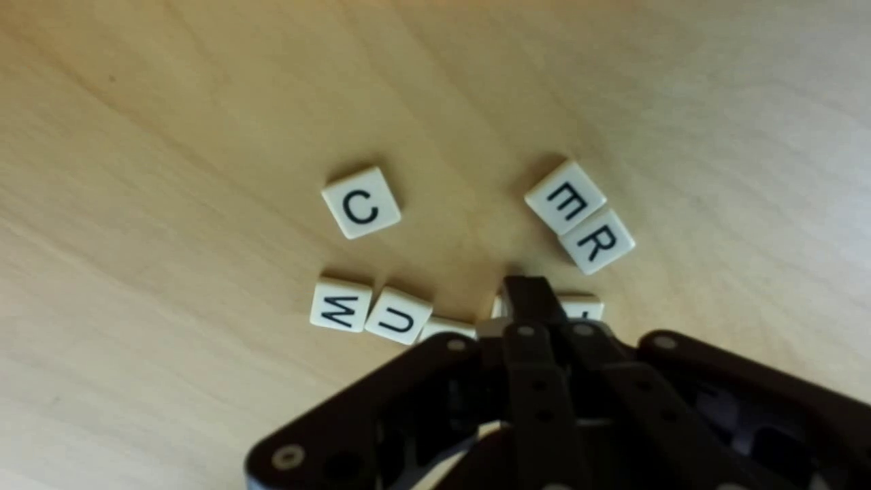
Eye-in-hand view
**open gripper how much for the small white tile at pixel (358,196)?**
1.9 centimetres

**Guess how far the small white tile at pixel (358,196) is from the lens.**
15.0 centimetres

